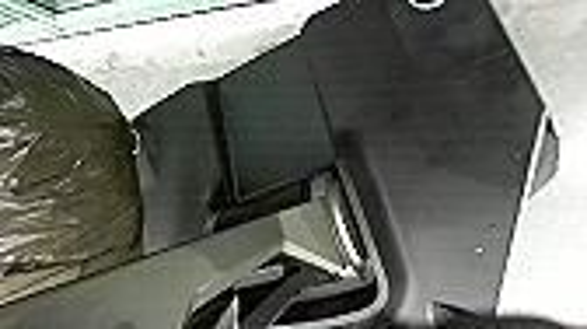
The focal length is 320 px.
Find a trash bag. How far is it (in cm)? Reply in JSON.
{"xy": [71, 208], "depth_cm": 32.1}
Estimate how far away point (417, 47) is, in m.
0.406
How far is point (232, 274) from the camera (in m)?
0.201
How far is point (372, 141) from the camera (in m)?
0.413
